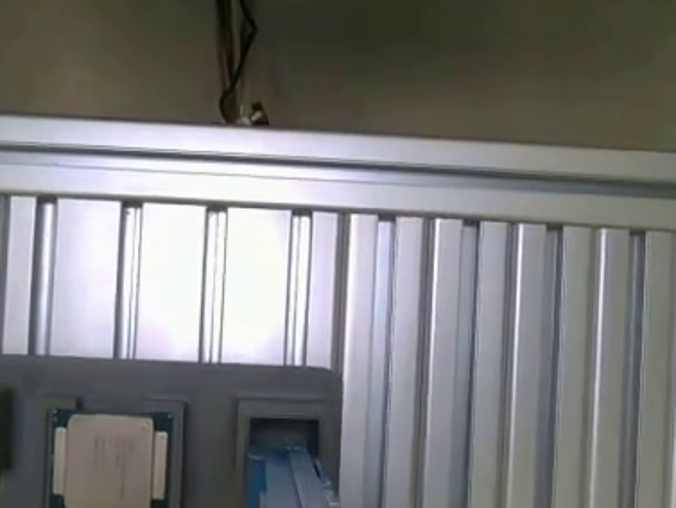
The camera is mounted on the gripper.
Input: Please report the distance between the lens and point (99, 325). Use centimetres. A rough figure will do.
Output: 31
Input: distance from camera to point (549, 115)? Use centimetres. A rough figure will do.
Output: 127
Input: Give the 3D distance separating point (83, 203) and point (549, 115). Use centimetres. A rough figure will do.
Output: 108
